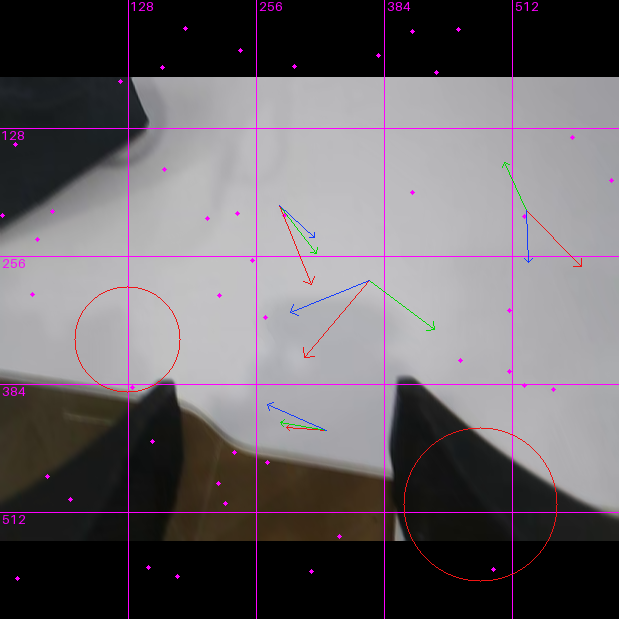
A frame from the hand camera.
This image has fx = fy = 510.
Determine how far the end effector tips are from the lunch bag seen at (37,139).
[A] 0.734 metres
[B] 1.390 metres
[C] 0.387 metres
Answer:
C
